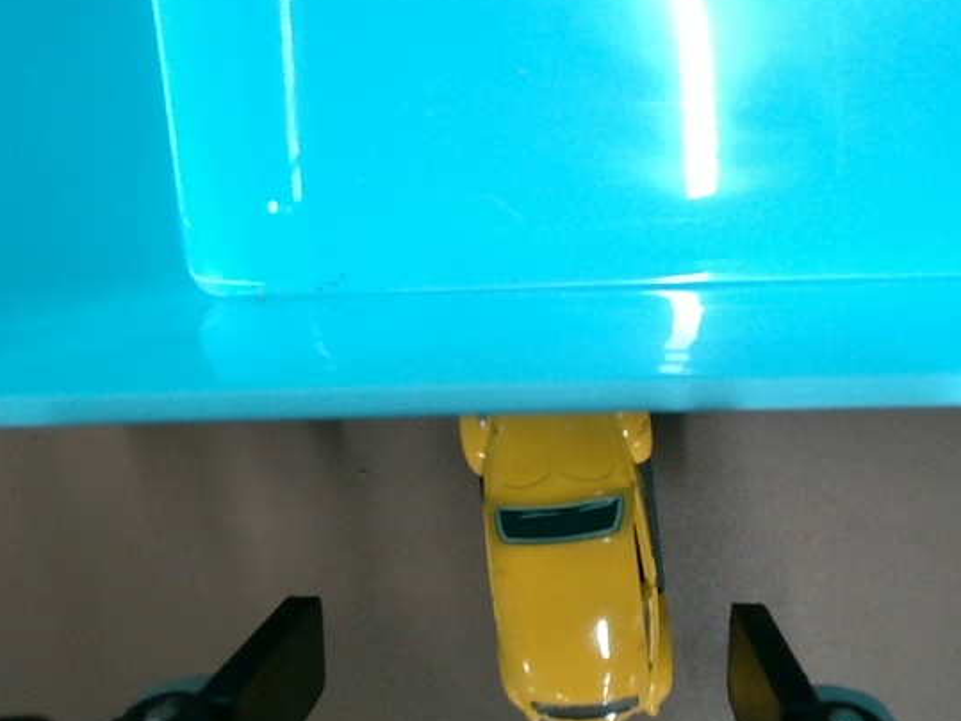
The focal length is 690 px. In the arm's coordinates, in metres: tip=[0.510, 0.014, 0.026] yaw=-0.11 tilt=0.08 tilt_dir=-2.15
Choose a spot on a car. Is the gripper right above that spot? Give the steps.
Car: pixel (569, 589)
Where the gripper would land: (527, 642)
Error right in the image ~ 0.011 m
Error up in the image ~ 0.014 m
Image right, in the arm's axes = (cos(yaw), sin(yaw)) = (cos(-0.11), sin(-0.11)) = (0.994, -0.110)
Image up, in the arm's axes = (-sin(yaw), cos(yaw)) = (0.110, 0.994)
Move = error right * image right + error up * image up = 0.011 * (0.994, -0.110) + 0.014 * (0.110, 0.994) = (0.012, 0.013) m
Goal = tip + move = (0.510, 0.014) + (0.012, 0.013) = (0.522, 0.027) m
Distance to move = sqrt(0.012**2 + 0.013**2) = 0.018 m
Lined up (within 0.02 m)? 0.018 < 0.02, so yes
